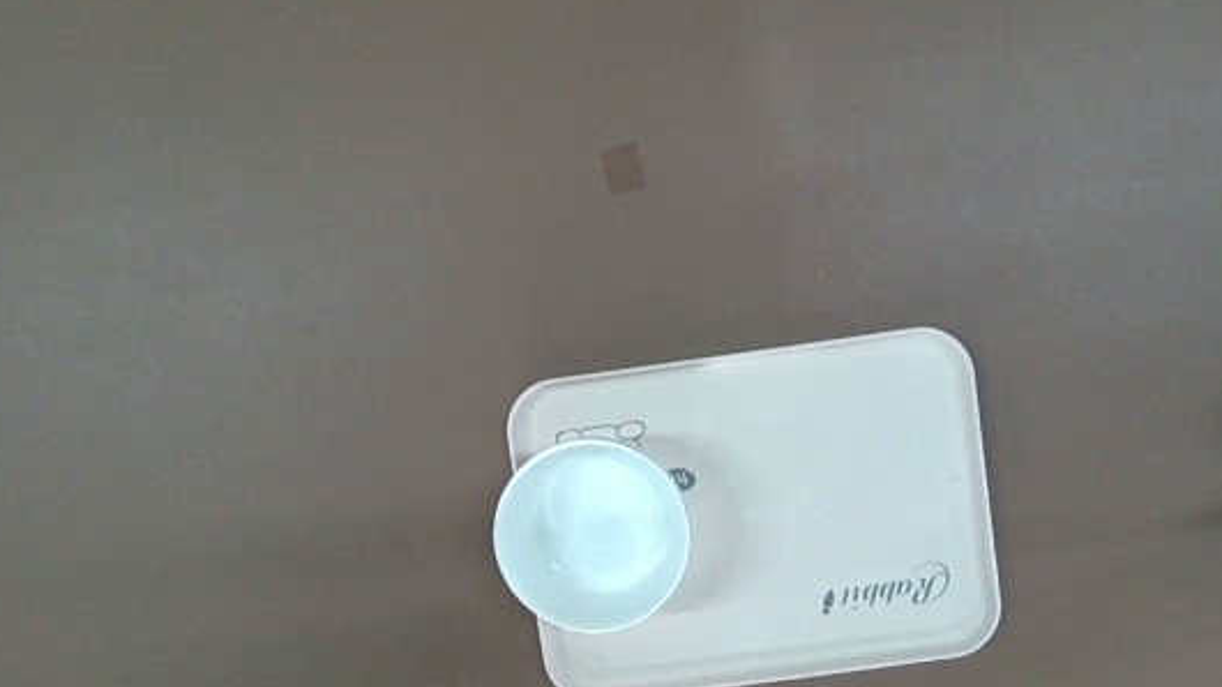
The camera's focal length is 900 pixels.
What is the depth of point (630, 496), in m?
0.57
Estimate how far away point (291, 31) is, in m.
0.57
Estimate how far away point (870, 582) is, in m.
0.59
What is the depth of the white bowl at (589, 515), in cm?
54.3
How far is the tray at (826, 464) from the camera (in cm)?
59.8
